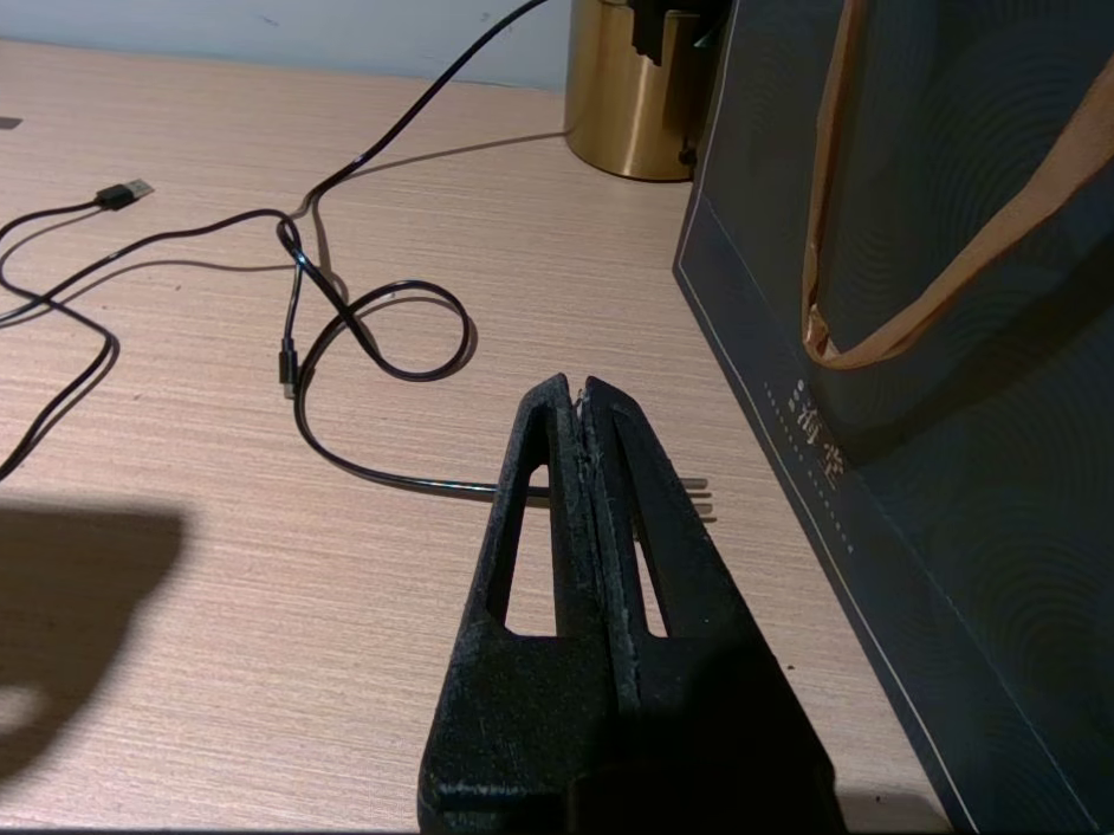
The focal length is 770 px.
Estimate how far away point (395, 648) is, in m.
0.294
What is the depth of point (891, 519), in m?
0.283
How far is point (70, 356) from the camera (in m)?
0.392
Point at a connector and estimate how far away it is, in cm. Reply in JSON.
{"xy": [286, 350], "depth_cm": 38.1}
